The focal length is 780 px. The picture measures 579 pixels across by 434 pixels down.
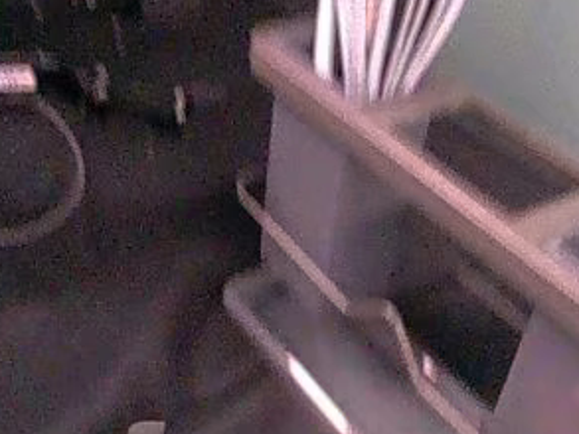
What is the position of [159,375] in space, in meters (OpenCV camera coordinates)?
(-0.064, 0.078, 0.389)

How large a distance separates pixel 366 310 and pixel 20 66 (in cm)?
22.2

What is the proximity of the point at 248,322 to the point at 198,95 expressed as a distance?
0.123 m

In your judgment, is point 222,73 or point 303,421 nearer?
point 303,421

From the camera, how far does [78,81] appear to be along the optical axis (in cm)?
39.7

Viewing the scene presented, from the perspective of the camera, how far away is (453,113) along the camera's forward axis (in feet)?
0.986

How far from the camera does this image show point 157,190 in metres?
0.504

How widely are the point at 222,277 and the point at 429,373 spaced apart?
12.7 centimetres

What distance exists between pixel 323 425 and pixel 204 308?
95mm

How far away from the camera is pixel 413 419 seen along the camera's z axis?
38.0 centimetres

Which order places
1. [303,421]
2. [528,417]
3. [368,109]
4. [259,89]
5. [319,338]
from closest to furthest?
[528,417] < [368,109] < [303,421] < [319,338] < [259,89]

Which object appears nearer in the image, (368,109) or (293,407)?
(368,109)

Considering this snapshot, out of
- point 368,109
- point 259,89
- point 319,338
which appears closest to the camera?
point 368,109

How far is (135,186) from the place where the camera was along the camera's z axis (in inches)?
19.88

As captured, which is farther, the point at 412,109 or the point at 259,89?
the point at 259,89

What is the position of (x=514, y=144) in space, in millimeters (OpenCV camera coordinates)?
(83, -27, 290)

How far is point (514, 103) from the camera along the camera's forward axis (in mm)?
945

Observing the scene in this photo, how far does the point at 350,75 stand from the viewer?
319mm

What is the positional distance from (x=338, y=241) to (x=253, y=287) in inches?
3.78

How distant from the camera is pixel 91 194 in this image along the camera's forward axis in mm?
492

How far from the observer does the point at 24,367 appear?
15.03 inches

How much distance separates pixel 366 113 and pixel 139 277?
0.201m

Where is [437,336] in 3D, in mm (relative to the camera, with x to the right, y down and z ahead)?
(82, 66, 442)
